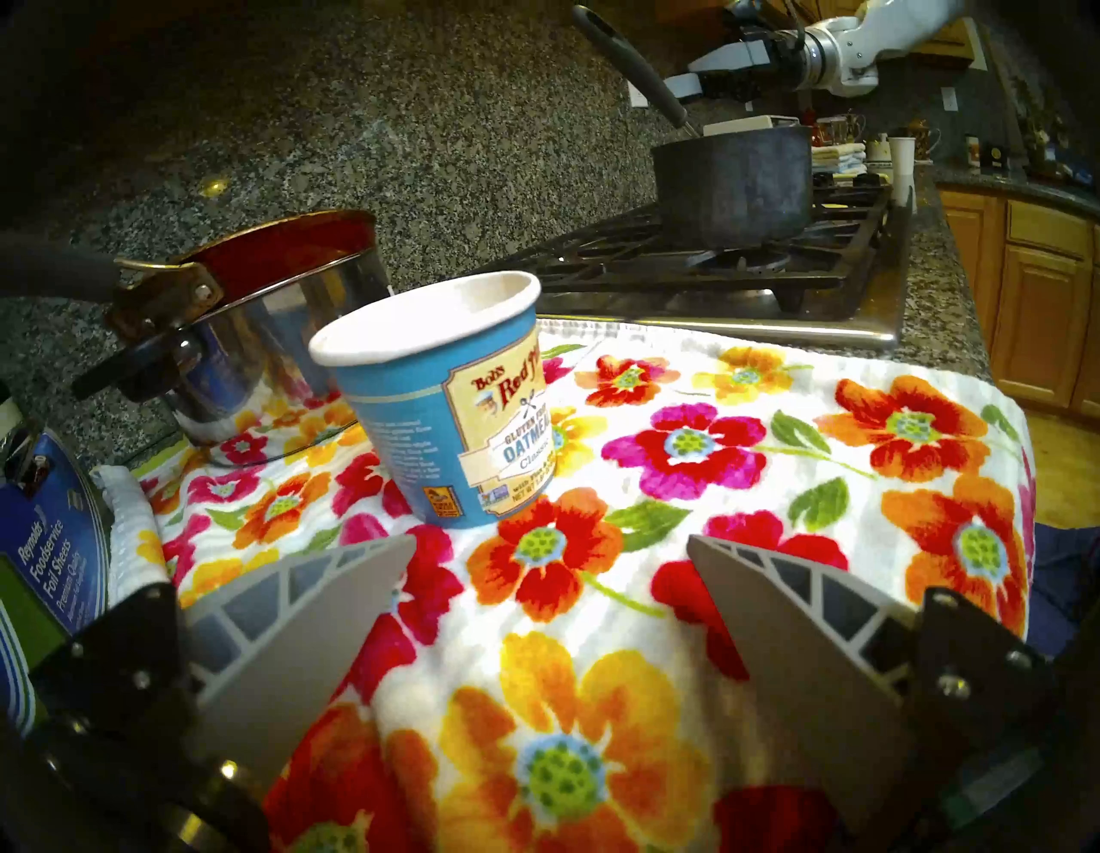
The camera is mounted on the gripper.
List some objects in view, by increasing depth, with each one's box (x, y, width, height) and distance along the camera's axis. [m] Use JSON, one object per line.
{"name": "floral towel", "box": [143, 322, 891, 531], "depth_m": 0.108}
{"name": "stainless steel pot", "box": [73, 210, 319, 256], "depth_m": 0.228}
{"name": "gas stove", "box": [476, 186, 435, 163], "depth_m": 0.235}
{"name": "dark gray saucepan", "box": [573, 6, 239, 243], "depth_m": 0.329}
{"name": "white paper cup", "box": [889, 137, 27, 40], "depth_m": 0.939}

